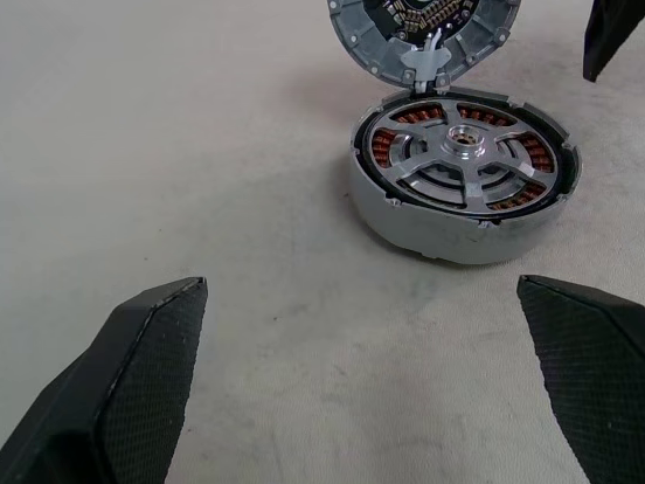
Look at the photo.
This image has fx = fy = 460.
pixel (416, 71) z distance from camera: 21.1 cm.
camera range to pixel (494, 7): 19.4 cm.
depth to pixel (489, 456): 14.1 cm.
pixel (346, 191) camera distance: 22.1 cm.
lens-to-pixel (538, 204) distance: 17.3 cm.
